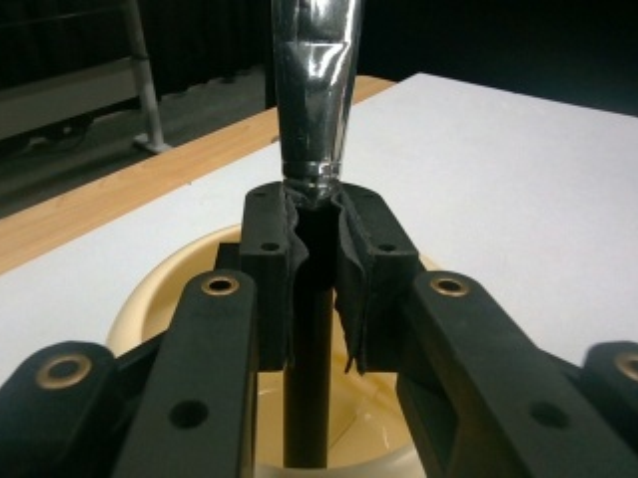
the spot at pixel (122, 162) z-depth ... 1.78 m
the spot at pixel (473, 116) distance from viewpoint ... 0.50 m
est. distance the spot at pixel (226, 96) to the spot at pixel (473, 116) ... 2.23 m
